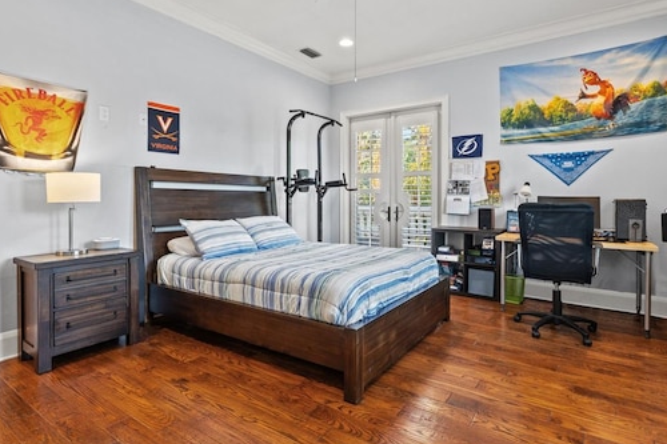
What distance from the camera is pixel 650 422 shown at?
184cm

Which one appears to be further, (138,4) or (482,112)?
(482,112)

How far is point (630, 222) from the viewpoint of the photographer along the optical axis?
11.2ft

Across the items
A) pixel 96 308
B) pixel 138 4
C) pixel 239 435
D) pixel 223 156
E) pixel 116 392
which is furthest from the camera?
pixel 223 156

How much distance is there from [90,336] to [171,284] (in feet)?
2.29

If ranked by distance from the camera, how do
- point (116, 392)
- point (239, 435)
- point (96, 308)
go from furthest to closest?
point (96, 308) → point (116, 392) → point (239, 435)

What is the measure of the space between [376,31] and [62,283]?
12.5ft

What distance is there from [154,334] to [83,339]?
1.94 ft

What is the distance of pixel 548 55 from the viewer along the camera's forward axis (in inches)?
157

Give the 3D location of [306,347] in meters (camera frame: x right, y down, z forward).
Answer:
(-0.17, 0.78, 2.35)

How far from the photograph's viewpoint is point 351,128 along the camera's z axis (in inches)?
223

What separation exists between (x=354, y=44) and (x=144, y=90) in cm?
246

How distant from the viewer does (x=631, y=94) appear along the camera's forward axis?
3.56 meters

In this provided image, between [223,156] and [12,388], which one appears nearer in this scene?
[12,388]

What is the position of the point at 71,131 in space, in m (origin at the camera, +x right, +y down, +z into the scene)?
(-2.06, -0.72, 2.99)

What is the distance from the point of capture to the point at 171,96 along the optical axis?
368 centimetres

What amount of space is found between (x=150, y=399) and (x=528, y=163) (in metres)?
4.17

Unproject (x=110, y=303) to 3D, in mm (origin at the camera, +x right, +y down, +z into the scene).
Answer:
(-1658, 602, 2848)

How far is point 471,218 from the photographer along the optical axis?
14.9ft

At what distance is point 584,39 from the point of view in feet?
12.4

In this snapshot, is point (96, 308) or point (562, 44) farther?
point (562, 44)

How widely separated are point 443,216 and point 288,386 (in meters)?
3.19

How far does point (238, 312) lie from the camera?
2707 mm
